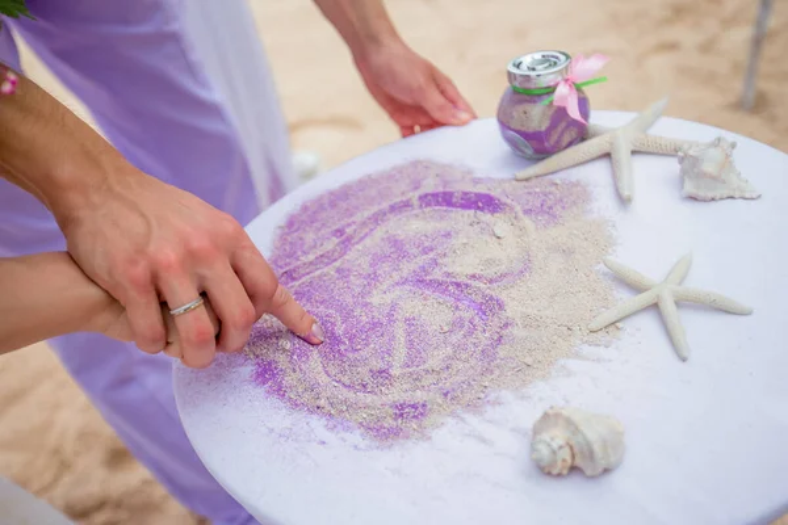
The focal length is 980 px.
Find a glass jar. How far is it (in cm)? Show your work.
Position in the image: (537, 116)
Endpoints: (536, 51), (541, 158)
Size in pixels = √((541 − 536)² + (158 − 51)²) = 107 px
Real size ≈ 9.8 cm
Depth = focal length × real size ÷ size in pixels = 980 × 9.8 ÷ 107 = 89.8 cm
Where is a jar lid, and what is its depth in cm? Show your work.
Position in the image: (539, 70)
Endpoints: (507, 76), (570, 61)
Size in pixels = √((570 − 507)² + (76 − 61)²) = 65 px
Real size ≈ 5.8 cm
Depth = focal length × real size ÷ size in pixels = 980 × 5.8 ÷ 65 = 87.4 cm
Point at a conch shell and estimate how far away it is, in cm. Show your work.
Position in the image: (577, 441)
Endpoints: (532, 440), (623, 444)
Size in pixels = √((623 − 532)² + (444 − 440)²) = 91 px
Real size ≈ 6.2 cm
Depth = focal length × real size ÷ size in pixels = 980 × 6.2 ÷ 91 = 66.8 cm
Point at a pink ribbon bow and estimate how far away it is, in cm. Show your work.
Position in the image: (575, 78)
Endpoints: (564, 106), (594, 54)
Size in pixels = √((594 − 564)² + (106 − 54)²) = 60 px
Real size ≈ 5.5 cm
Depth = focal length × real size ÷ size in pixels = 980 × 5.5 ÷ 60 = 89.8 cm
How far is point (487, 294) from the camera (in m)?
0.82
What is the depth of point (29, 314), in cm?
72.6
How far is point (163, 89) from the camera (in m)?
0.99
